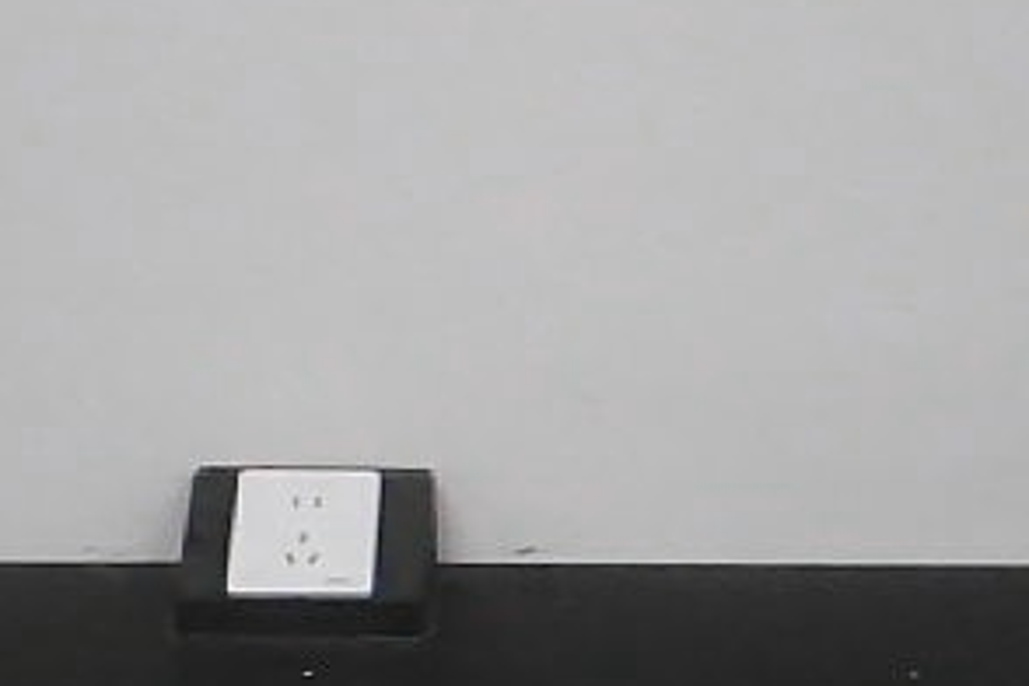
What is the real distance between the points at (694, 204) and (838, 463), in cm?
18.9
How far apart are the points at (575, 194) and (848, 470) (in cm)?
24.4
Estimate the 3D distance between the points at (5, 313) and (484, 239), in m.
0.288
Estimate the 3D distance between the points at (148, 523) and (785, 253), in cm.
43.0
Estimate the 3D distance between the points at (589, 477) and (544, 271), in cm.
13.8
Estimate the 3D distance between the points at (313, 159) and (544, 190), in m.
0.133
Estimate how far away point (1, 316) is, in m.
1.005
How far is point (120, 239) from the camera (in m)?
0.983
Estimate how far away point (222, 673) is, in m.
0.984
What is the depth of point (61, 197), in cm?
97.4
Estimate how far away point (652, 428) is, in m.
1.040
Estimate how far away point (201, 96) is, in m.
0.948
